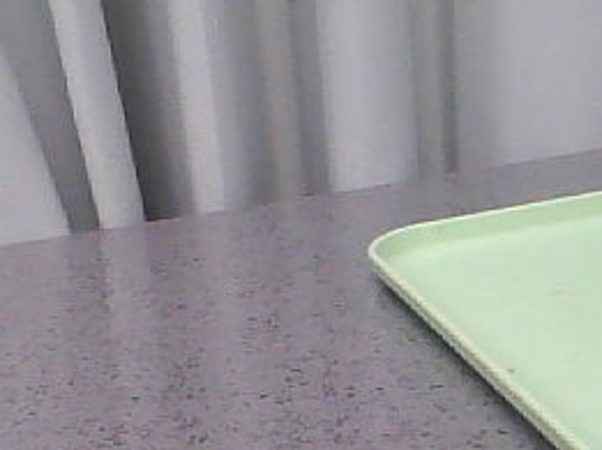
1. the depth at the surface at column 427, row 243?
approximately 53.1 centimeters
2. Please tell me whether the surface at column 441, row 123 or the surface at column 480, row 296 is farther from the camera.
the surface at column 441, row 123
3. Which is further off, the surface at column 91, row 70 or the surface at column 423, row 248?
the surface at column 91, row 70
4. How far from the camera would you say the surface at column 280, row 160 is?
approximately 68.2 centimeters
